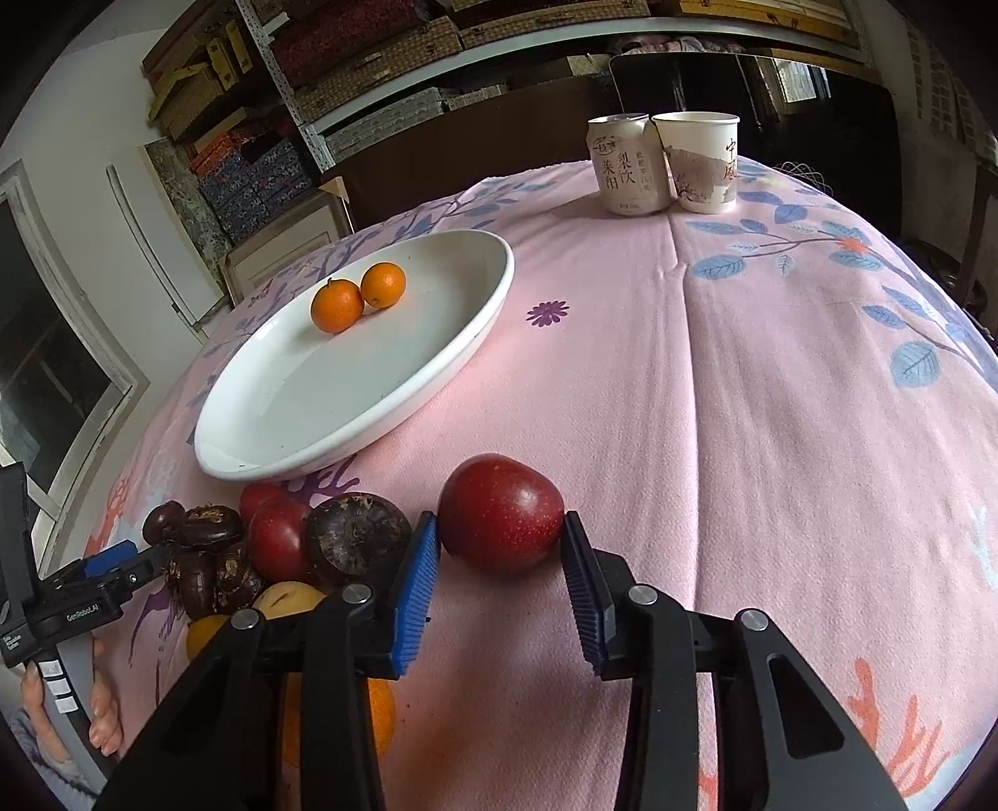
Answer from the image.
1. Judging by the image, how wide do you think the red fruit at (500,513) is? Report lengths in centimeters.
3.8 centimeters
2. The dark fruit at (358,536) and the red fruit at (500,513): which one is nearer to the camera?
the red fruit
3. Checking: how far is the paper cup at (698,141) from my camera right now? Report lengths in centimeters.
20.1 centimeters
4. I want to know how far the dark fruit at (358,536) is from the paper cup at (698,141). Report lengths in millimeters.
330 millimeters
